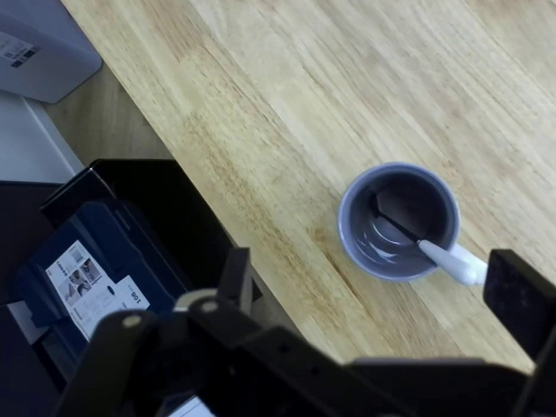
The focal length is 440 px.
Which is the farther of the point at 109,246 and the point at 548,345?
the point at 109,246

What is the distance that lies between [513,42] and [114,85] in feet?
3.916

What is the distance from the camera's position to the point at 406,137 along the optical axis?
0.425m

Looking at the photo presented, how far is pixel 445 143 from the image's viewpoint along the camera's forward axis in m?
0.415

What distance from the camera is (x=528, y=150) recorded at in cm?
39.4

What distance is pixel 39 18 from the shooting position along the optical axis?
111.7cm

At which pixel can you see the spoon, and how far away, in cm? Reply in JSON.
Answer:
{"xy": [449, 263], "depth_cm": 27.8}

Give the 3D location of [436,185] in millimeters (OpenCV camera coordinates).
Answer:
(113, -16, 308)

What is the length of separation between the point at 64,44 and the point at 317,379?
132.5 cm

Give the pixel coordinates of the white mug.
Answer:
[361, 235]

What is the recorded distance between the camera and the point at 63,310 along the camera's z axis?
81.1cm

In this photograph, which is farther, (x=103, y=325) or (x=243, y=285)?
(x=243, y=285)

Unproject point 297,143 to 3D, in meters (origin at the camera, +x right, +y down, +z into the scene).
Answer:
(0.021, -0.068, 0.457)

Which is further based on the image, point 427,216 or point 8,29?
point 8,29

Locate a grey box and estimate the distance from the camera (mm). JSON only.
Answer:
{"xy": [6, 55], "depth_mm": 1115}

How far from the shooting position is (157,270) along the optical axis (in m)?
0.769

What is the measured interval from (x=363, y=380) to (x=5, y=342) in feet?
2.698

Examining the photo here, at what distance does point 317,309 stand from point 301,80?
0.238 metres

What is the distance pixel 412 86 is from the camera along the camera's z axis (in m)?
0.422

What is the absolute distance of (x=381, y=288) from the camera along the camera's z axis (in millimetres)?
435

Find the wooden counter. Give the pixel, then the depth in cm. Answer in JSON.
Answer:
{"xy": [411, 98], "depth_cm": 42.3}

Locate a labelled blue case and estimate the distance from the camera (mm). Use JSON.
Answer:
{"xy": [114, 247], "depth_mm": 774}
